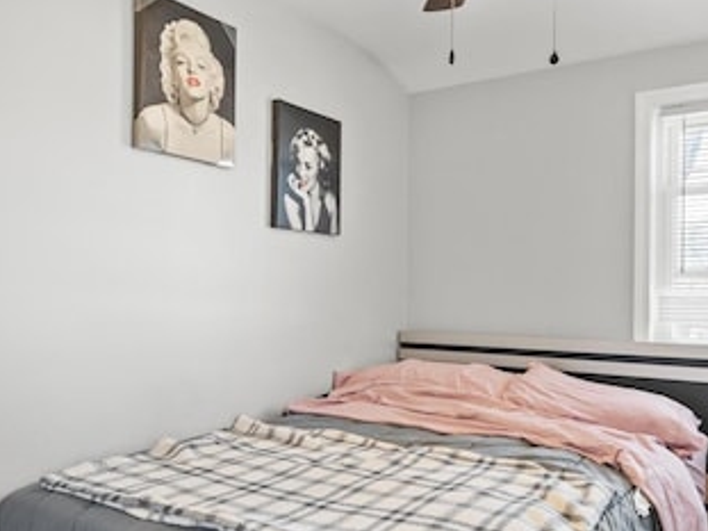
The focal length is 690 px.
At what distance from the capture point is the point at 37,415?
7.14 ft

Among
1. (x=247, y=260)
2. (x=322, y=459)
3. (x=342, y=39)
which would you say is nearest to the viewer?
(x=322, y=459)

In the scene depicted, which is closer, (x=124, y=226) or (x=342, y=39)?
(x=124, y=226)

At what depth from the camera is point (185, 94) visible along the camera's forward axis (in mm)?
2616

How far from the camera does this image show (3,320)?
211 centimetres

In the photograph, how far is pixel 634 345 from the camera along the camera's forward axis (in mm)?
3059

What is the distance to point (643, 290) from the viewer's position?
3.10 meters

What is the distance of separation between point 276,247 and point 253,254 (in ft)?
0.46

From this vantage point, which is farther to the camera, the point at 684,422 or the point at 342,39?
the point at 342,39

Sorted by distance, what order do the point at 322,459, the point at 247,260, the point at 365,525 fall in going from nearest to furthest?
the point at 365,525, the point at 322,459, the point at 247,260

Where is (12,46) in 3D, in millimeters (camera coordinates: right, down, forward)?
(-995, -639, 2163)

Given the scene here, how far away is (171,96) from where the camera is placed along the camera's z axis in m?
2.57

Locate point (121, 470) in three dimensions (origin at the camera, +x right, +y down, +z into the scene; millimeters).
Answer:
(-694, 623, 2125)

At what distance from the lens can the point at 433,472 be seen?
6.69ft

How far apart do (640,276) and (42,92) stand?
2.53 metres

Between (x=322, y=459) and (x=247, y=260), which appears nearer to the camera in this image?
(x=322, y=459)

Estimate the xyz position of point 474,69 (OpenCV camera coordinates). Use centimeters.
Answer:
(63, -101, 356)

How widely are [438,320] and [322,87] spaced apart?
1364 millimetres

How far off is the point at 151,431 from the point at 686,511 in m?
1.85

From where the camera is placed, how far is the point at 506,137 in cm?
358

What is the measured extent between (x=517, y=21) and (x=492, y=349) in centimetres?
156

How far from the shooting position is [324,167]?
3.28 m

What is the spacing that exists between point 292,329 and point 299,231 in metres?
0.44
